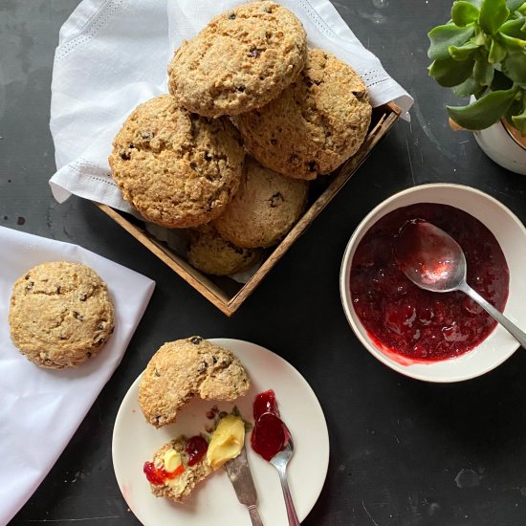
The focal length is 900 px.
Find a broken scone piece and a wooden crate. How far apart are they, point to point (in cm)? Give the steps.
Broken scone piece: at (188, 378), depth ≈ 63.6 cm
Wooden crate: at (318, 200), depth ≈ 60.5 cm
Gap across the image ≈ 15.2 cm
Depth gap = 63.6 − 60.5 = 3.1 cm
Total distance = √(gap across the image² + depth gap²) = √(15.2² + 3.1²) = 15.5 cm
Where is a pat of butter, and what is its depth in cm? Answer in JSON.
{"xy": [226, 441], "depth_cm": 66.1}
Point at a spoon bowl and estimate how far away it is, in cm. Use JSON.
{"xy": [429, 256], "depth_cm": 63.3}
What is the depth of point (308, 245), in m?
0.69
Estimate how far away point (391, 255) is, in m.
0.64
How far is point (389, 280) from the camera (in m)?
0.64
